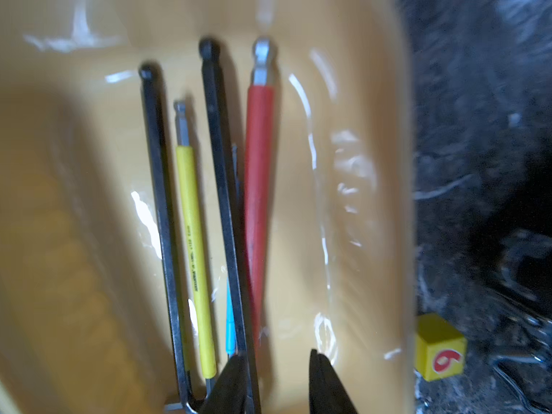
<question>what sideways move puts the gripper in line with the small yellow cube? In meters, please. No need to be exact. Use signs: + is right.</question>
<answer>0.11</answer>
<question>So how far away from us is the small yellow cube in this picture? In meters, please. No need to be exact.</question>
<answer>0.16</answer>
